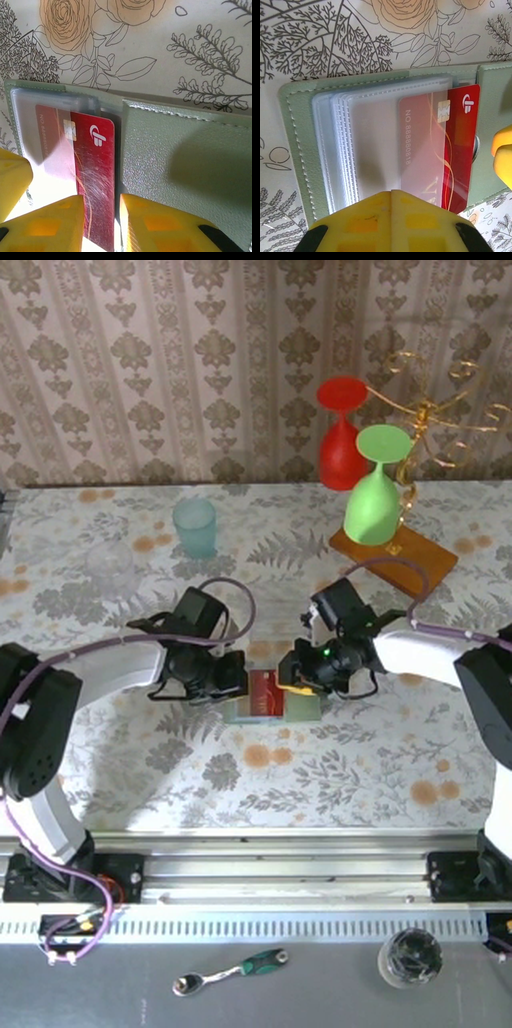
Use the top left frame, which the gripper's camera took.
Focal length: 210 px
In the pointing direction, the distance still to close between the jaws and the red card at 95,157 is 0.7 inches.
